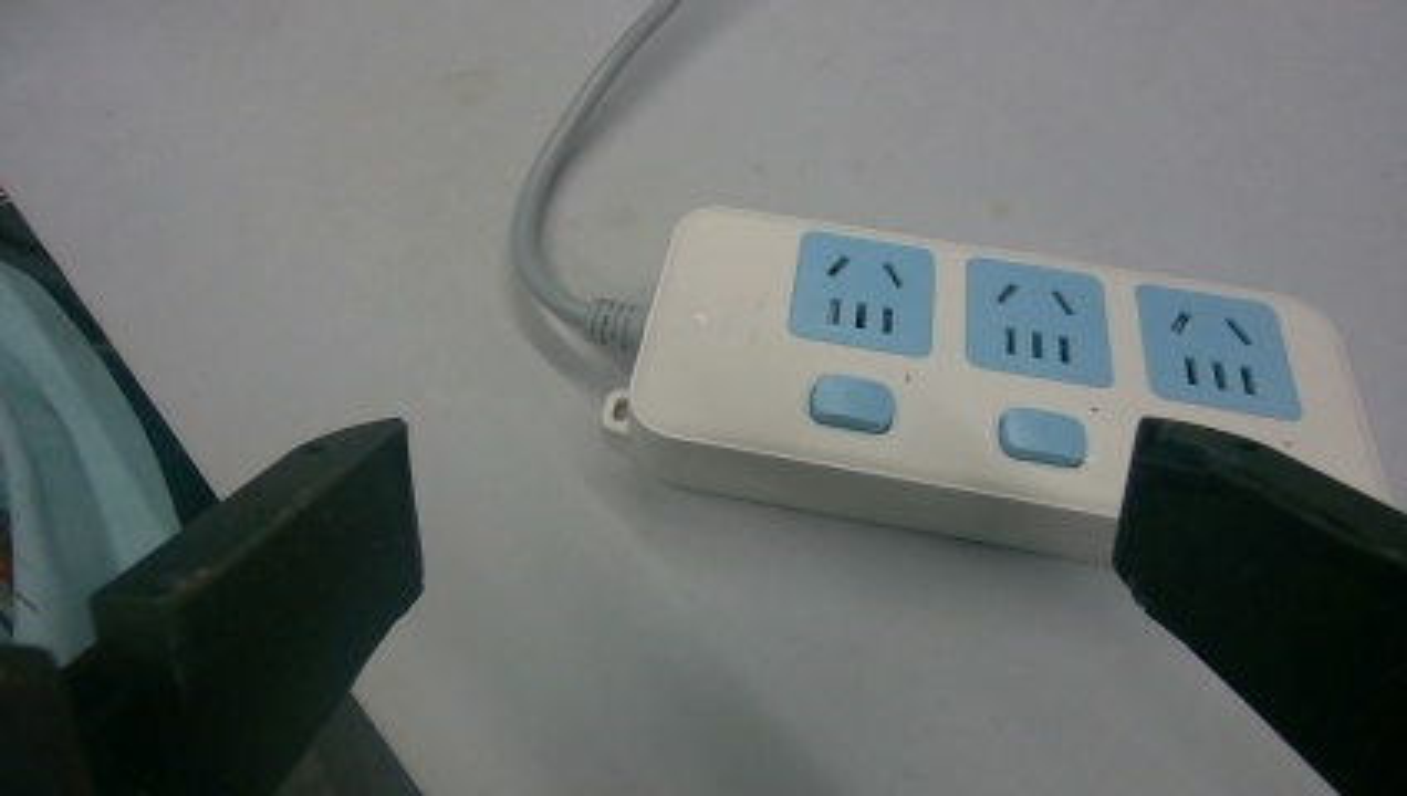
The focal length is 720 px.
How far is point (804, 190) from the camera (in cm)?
23.9
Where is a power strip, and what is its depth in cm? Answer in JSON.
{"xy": [910, 383], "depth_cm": 16.6}
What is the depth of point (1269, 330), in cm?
17.5
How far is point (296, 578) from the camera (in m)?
0.068
